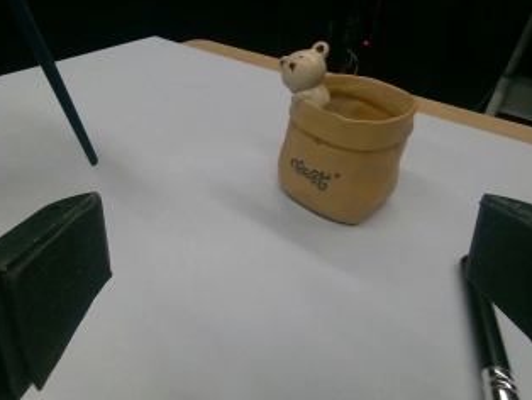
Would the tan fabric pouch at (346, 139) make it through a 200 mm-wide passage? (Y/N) Y
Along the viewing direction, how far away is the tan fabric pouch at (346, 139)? 21.2 cm
